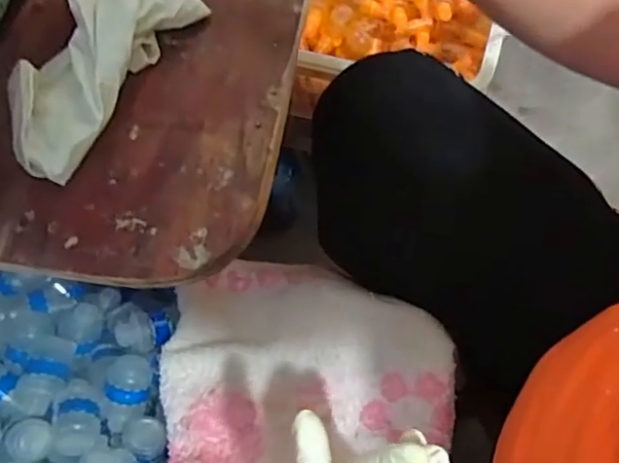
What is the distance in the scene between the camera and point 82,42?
0.360m

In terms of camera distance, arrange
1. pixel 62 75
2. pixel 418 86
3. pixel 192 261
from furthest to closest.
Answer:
pixel 418 86 → pixel 62 75 → pixel 192 261

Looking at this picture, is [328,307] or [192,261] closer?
[192,261]

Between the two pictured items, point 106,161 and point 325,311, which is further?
point 325,311

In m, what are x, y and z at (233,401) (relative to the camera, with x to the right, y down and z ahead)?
(-0.055, 0.124, 0.416)

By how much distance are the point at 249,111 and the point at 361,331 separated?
0.638 ft

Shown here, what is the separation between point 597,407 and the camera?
1.078 feet

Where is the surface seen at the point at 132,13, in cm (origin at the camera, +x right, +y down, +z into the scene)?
(-10.1, -12.5, 35.7)

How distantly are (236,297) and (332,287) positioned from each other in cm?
7.6

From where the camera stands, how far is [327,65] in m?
0.683

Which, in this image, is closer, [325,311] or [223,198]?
[223,198]

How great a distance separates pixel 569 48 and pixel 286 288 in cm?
26.6

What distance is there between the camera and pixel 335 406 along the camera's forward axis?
45.1cm

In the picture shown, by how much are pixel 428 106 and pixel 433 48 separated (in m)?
0.425

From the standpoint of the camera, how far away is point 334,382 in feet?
1.497

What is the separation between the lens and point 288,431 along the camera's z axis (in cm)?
41.7

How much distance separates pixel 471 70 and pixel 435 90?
1.370 feet

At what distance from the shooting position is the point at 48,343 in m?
0.455

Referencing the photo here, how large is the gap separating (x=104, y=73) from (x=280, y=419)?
0.255 m

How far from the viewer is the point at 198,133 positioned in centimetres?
35.0

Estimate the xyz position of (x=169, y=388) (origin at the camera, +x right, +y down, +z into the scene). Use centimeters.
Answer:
(-9.9, 11.3, 41.6)

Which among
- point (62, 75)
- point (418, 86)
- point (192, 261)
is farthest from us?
point (418, 86)

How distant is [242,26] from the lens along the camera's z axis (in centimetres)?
37.5
